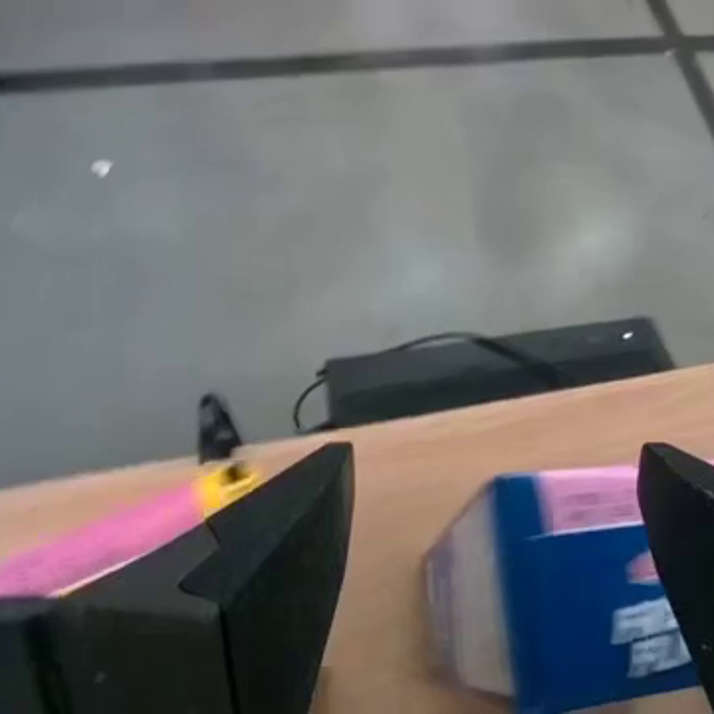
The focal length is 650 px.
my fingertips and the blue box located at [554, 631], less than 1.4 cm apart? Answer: No
